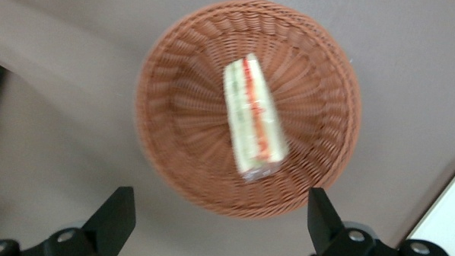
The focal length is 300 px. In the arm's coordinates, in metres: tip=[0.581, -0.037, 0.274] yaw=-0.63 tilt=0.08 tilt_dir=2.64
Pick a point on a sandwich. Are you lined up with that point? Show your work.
Sandwich: at (254, 116)
Going straight down, the gripper lands at: (246, 115)
Error right in the picture ≈ 0.009 m
Error up in the picture ≈ 0.000 m
Picture right, in the arm's axes = (cos(yaw), sin(yaw)) = (cos(-0.63), sin(-0.63)) = (0.808, -0.589)
Picture up, in the arm's axes = (-sin(yaw), cos(yaw)) = (0.589, 0.808)
Move = error right * picture right + error up * picture up = 0.009 * (0.808, -0.589) + 0.000 * (0.589, 0.808) = (0.007, -0.005) m
New position = tip + move = (0.581, -0.037) + (0.007, -0.005) = (0.588, -0.042) m
Length of the move = sqrt(0.007^2 + (-0.005)^2) = 0.009 m
Lined up (within 0.02 m)? 0.009 < 0.02, so yes
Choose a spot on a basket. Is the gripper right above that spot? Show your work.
Basket: at (179, 70)
Going straight down, the gripper lands at: (246, 115)
Error right in the picture ≈ -0.099 m
Error up in the picture ≈ 0.046 m
Picture right, in the arm's axes = (cos(yaw), sin(yaw)) = (cos(-0.63), sin(-0.63)) = (0.808, -0.589)
Picture up, in the arm's axes = (-sin(yaw), cos(yaw)) = (0.589, 0.808)
Move = error right * picture right + error up * picture up = -0.099 * (0.808, -0.589) + 0.046 * (0.589, 0.808) = (-0.053, 0.095) m
New position = tip + move = (0.581, -0.037) + (-0.053, 0.095) = (0.528, 0.058) m
Length of the move = sqrt((-0.053)^2 + 0.095^2) = 0.109 m
Lined up (within 0.02 m)? 0.109 >= 0.02, so no
